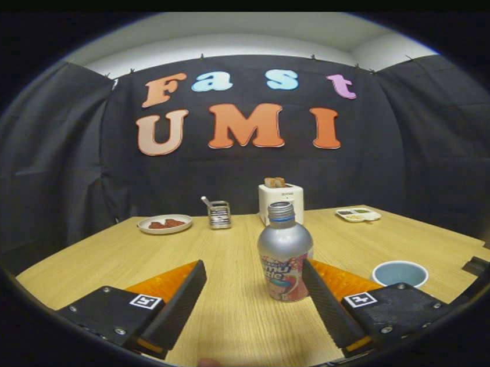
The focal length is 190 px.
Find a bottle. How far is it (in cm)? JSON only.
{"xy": [284, 254], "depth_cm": 20.5}
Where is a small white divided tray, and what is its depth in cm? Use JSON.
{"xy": [358, 214], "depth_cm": 64.4}
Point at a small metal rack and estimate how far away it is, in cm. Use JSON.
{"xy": [219, 214], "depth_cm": 63.4}
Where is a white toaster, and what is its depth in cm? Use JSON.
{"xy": [279, 195], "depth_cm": 57.3}
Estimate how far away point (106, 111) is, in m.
0.77
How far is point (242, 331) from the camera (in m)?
0.17
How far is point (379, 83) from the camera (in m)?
0.78
